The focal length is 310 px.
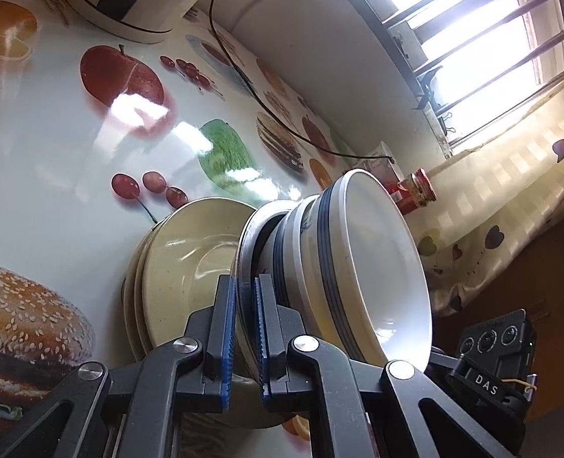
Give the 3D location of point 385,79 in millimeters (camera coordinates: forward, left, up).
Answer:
(566, -227, 306)

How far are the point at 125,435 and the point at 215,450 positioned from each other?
0.141 meters

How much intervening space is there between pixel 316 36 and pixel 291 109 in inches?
6.11

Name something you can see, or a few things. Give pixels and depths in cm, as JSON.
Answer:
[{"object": "metal plate", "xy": [246, 251], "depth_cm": 13.6}]

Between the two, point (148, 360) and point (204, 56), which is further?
point (204, 56)

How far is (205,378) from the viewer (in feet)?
0.239

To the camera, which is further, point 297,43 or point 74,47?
point 297,43

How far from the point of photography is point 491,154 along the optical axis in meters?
0.611

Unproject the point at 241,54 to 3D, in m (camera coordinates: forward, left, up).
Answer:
(0.442, 0.060, 0.284)

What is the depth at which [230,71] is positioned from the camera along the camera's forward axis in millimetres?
380

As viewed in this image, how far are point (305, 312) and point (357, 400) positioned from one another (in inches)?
1.93

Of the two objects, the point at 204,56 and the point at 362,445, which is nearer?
the point at 362,445

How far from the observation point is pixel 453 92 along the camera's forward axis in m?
0.636

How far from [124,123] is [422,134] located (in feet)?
2.344

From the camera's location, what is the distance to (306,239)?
0.123 m

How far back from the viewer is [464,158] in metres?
0.648

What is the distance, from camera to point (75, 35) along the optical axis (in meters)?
0.177

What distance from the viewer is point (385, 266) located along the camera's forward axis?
7.20 inches
